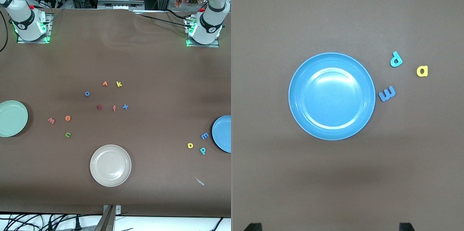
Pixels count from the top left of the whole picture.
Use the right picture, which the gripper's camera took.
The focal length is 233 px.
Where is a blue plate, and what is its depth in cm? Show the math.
Pixel: (333, 96)
Endpoints: (288, 96), (375, 96)
Apparent size = 375 - 288 = 87 px
Real size ≈ 20.0 cm
Distance from the camera = focal length * real size / apparent size = 233 * 20.0 / 87 = 53.6 cm
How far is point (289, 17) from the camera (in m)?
0.514
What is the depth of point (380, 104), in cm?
55.5
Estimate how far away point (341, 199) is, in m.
0.606
